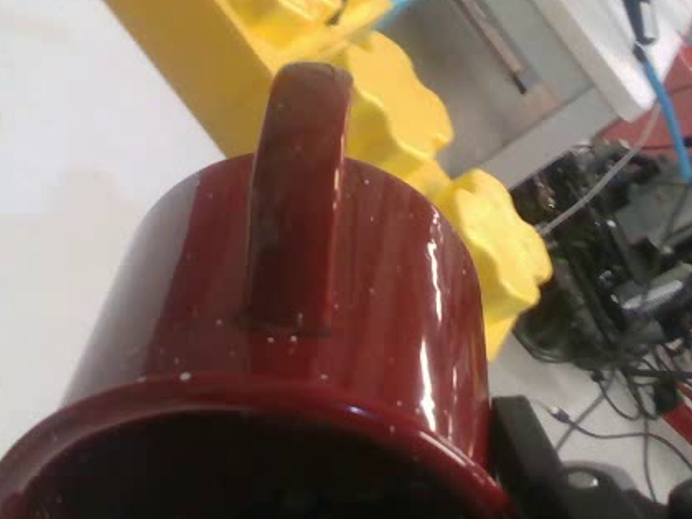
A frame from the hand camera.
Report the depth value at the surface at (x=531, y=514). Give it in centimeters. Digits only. 14
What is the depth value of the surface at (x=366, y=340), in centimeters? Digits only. 14
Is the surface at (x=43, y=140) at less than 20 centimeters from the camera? no
